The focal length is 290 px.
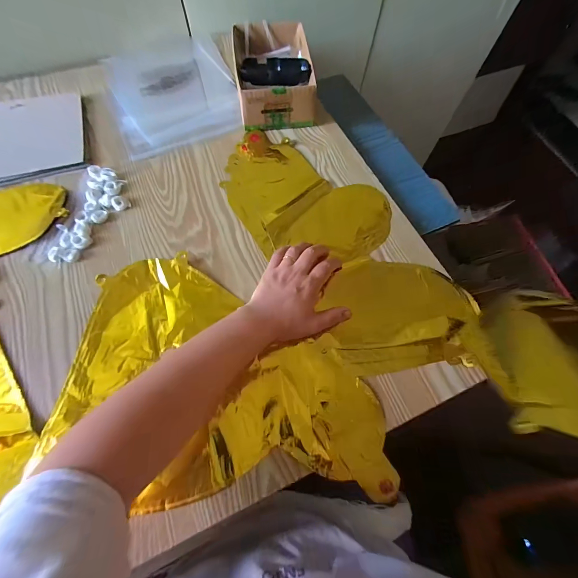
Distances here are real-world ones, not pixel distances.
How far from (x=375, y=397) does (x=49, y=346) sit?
0.400 m

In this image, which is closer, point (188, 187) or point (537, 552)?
point (188, 187)

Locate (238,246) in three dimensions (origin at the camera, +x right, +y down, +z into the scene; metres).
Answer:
(-0.074, -0.061, 0.417)

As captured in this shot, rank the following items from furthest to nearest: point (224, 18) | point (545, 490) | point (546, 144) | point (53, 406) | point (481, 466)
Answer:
point (546, 144), point (224, 18), point (481, 466), point (545, 490), point (53, 406)

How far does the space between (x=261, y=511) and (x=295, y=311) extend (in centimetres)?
32.7

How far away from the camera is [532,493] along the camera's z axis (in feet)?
1.864

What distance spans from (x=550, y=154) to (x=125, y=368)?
2121 mm

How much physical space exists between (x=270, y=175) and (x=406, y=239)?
0.237m

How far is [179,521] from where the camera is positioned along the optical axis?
11.18 inches

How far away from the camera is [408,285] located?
39.3cm

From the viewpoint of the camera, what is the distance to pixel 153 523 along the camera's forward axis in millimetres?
283

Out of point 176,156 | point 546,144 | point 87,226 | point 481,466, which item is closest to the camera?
point 87,226

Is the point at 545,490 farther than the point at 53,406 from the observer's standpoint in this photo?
Yes

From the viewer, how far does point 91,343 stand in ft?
1.168

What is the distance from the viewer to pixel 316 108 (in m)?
0.525

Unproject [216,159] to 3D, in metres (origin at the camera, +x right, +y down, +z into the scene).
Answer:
(-0.122, -0.217, 0.484)

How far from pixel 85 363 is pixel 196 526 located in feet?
0.725

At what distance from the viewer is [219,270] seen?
401 mm

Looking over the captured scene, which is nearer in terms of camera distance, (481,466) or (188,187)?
(188,187)

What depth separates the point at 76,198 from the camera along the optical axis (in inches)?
17.13

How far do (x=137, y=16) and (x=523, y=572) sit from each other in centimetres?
145.1

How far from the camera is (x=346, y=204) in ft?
1.435

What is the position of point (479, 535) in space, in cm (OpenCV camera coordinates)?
(40.2, 52.0, 60.9)
